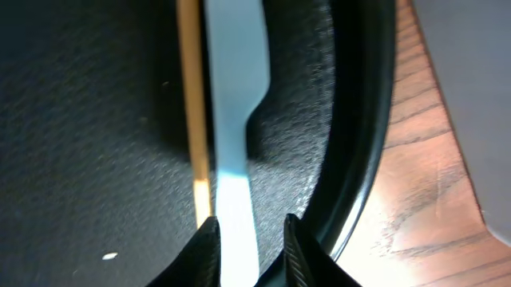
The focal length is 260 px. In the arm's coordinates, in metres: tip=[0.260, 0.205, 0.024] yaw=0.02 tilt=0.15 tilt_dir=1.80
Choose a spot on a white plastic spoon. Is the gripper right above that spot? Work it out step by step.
White plastic spoon: at (231, 119)
Where the gripper would land: (255, 197)
Gap right in the image ≈ -0.009 m
Gap up in the image ≈ 0.038 m
Image right, in the arm's axes = (cos(yaw), sin(yaw)) = (cos(0.02), sin(0.02)) = (1.000, 0.020)
Image up, in the arm's axes = (-sin(yaw), cos(yaw)) = (-0.020, 1.000)
Move = gap right × image right + gap up × image up = -0.009 × (1.000, 0.020) + 0.038 × (-0.020, 1.000) = (-0.010, 0.038) m
Goal = tip + move = (0.260, 0.205) + (-0.010, 0.038) = (0.250, 0.243) m
Distance to move = √((-0.010)² + 0.038²) = 0.039 m
Lined up (within 0.02 m)? 0.039 ≥ 0.02, so no
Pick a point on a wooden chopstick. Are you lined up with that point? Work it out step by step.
Wooden chopstick: at (190, 104)
Where the gripper would land: (255, 197)
Gap right in the image ≈ -0.027 m
Gap up in the image ≈ 0.045 m
Image right, in the arm's axes = (cos(yaw), sin(yaw)) = (cos(0.02), sin(0.02)) = (1.000, 0.020)
Image up, in the arm's axes = (-sin(yaw), cos(yaw)) = (-0.020, 1.000)
Move = gap right × image right + gap up × image up = -0.027 × (1.000, 0.020) + 0.045 × (-0.020, 1.000) = (-0.028, 0.044) m
Goal = tip + move = (0.260, 0.205) + (-0.028, 0.044) = (0.232, 0.249) m
Distance to move = √((-0.028)² + 0.044²) = 0.052 m
Lined up (within 0.02 m)? 0.052 ≥ 0.02, so no
